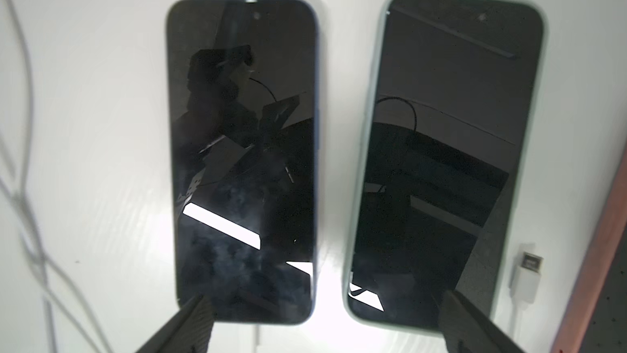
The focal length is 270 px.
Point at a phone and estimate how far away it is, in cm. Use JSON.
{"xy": [243, 45], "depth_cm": 12.9}
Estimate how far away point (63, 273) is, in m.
0.148
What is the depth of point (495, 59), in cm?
12.6
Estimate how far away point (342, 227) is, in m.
0.141
